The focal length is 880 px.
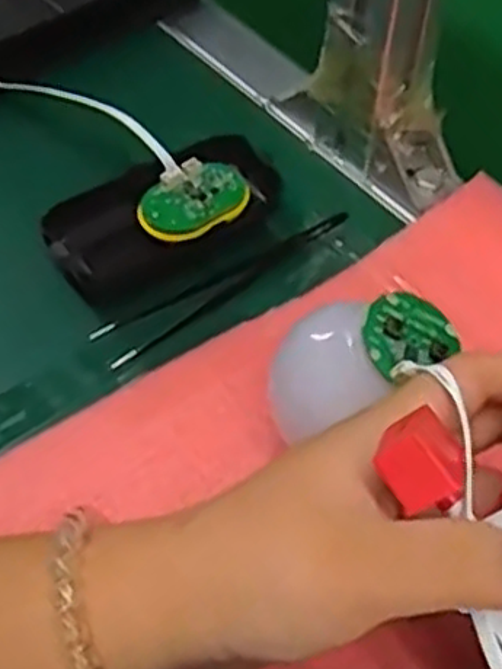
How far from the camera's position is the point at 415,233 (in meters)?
0.411

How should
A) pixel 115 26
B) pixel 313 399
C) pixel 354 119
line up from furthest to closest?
pixel 115 26
pixel 354 119
pixel 313 399

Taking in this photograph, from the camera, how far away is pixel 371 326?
27.3cm

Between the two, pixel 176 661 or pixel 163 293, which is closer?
pixel 176 661

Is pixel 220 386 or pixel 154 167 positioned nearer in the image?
pixel 220 386

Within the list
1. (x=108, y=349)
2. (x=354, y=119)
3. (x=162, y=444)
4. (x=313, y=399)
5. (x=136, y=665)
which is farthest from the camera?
(x=354, y=119)

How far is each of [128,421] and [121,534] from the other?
98 millimetres

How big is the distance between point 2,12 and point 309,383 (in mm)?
312

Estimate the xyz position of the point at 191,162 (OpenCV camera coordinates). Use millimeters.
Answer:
(-29, -83, 417)

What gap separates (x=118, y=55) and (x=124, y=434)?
0.278 meters

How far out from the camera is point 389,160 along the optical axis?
0.429m

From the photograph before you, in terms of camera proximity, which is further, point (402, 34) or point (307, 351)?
point (402, 34)

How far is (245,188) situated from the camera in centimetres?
41.7

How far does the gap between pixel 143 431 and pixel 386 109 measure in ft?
0.632

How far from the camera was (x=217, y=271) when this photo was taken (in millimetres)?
402

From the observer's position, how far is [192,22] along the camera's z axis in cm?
54.7

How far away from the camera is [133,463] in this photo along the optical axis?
0.338 meters

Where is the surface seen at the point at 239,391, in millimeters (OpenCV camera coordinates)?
(-5, 23, 358)

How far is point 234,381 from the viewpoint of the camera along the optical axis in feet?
1.186

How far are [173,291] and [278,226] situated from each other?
6.0 cm

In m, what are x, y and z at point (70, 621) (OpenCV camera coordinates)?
(-0.046, 0.074, 0.236)

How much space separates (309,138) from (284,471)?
0.868 ft

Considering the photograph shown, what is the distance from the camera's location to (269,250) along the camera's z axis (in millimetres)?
409
